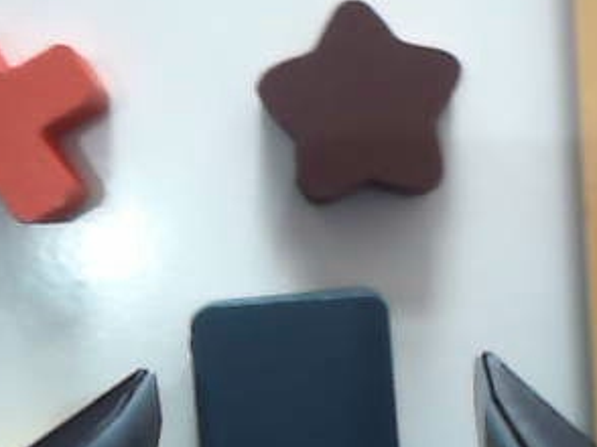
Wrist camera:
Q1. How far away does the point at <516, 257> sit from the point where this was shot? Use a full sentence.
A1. The camera depth at the point at <516, 257> is 164mm.

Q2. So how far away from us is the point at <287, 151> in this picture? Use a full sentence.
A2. The camera depth at the point at <287, 151> is 170mm.

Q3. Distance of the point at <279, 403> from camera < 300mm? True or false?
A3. True

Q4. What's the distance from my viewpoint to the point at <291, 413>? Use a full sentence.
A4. The camera depth at the point at <291, 413> is 156mm.

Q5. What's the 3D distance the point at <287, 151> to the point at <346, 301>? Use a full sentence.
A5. The actual distance between the point at <287, 151> and the point at <346, 301> is close to 31mm.

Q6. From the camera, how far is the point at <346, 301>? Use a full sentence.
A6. The point at <346, 301> lies at roughly 156mm from the camera.

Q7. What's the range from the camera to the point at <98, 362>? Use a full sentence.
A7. Measured from the camera, the point at <98, 362> is 171mm away.

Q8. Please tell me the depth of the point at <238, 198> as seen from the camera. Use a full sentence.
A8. Measured from the camera, the point at <238, 198> is 170mm away.

